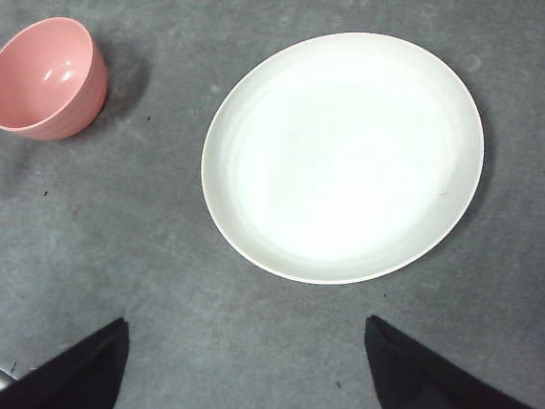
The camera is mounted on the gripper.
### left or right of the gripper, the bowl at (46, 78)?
Left

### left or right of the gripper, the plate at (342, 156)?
Right

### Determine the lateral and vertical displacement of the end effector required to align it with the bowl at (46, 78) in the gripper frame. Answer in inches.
Left: 8.0 inches, then up: 2.1 inches

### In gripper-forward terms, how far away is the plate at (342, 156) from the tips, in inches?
About 9.1 inches

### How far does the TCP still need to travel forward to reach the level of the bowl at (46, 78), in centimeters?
About 36.3 centimeters

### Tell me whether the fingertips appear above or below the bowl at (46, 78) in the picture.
Below

